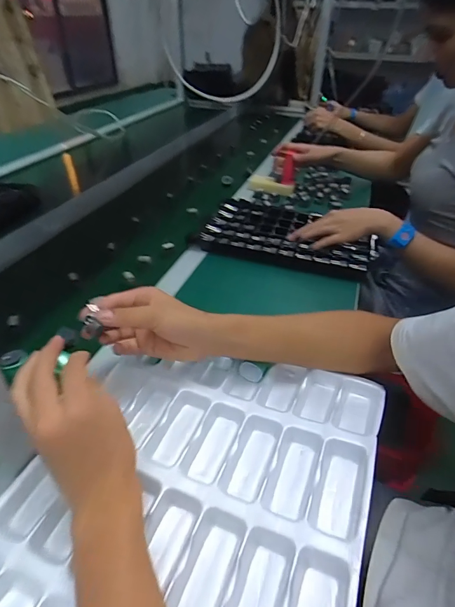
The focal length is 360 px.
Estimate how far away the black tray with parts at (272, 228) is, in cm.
75.7
